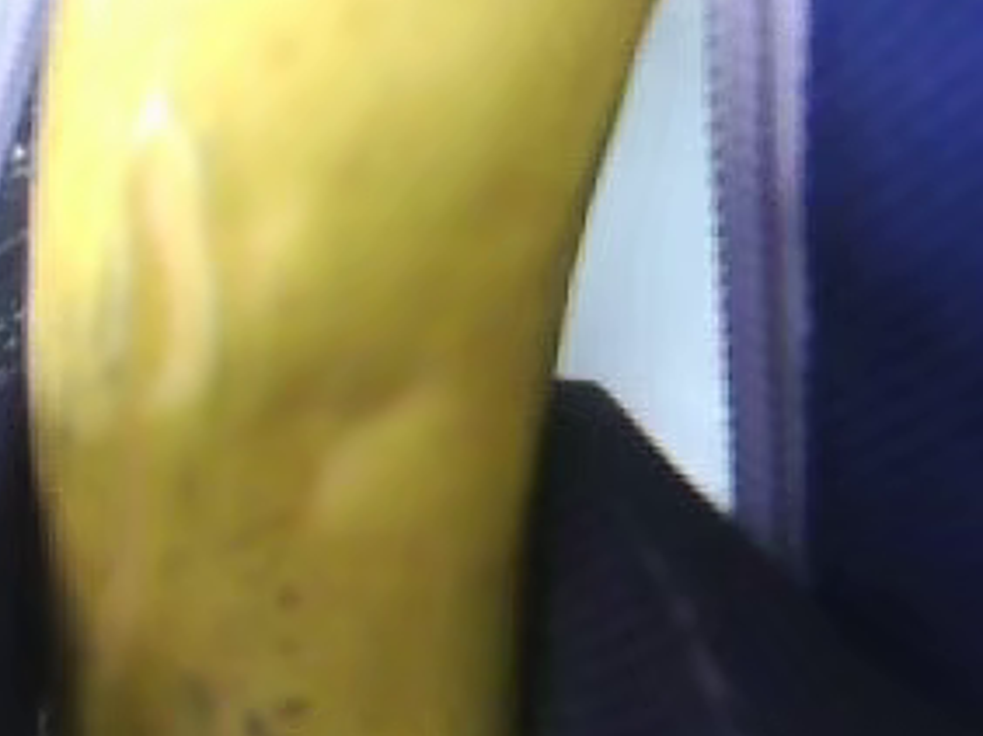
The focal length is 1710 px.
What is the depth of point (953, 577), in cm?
8.5
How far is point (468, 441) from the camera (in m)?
0.094
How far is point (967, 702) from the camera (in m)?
0.087
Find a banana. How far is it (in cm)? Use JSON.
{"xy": [339, 245], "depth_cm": 8.8}
